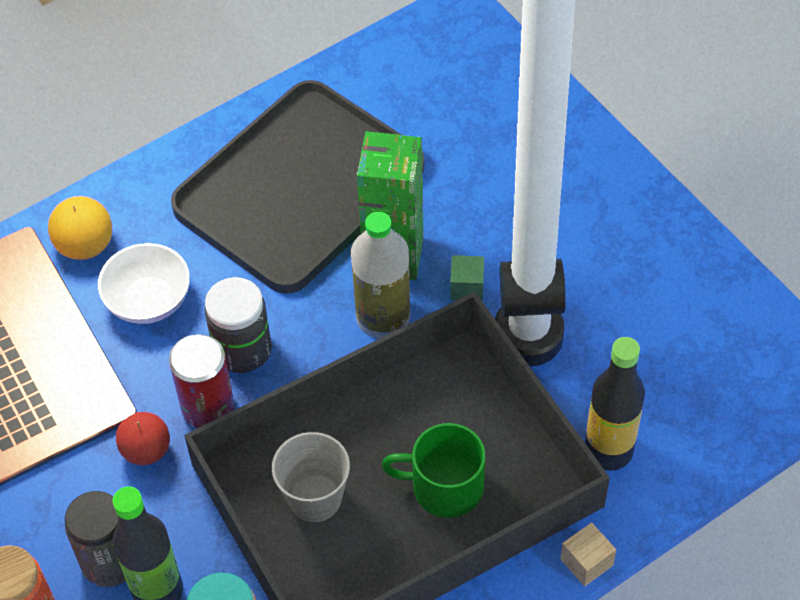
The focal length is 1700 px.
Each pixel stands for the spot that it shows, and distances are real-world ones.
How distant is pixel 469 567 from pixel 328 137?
68.4 cm

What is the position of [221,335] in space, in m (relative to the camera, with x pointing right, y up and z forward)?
(-0.216, -0.043, 2.065)

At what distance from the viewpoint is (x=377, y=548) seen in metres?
1.999

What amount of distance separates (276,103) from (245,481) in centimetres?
57.6

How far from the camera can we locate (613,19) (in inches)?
132.85

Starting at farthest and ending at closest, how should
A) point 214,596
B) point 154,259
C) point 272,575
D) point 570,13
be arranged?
point 154,259 → point 272,575 → point 214,596 → point 570,13

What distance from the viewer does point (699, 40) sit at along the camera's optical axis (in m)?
3.339

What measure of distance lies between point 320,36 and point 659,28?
66.9 centimetres

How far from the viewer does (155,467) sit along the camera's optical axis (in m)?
2.068

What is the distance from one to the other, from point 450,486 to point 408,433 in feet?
0.479

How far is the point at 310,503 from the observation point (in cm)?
195.2

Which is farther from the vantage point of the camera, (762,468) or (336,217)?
(336,217)

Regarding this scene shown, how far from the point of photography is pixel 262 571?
1907mm

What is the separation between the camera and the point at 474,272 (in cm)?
216.6

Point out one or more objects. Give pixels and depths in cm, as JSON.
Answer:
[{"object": "bottle", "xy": [380, 278], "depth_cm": 205.0}]

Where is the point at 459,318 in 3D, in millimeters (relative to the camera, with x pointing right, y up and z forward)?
(74, -23, 2128)

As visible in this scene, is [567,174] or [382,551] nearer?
[382,551]

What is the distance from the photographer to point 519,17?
3382 millimetres
